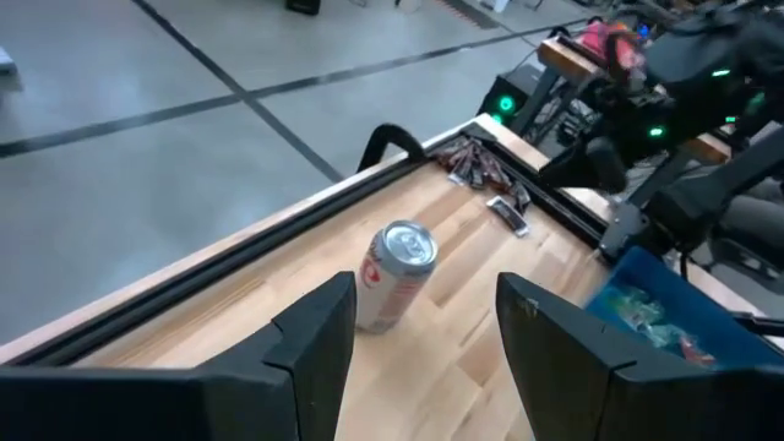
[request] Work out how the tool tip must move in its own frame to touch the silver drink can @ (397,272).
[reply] left by 0.008 metres / down by 0.108 metres / forward by 0.226 metres
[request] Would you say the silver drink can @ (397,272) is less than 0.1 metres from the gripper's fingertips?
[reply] no
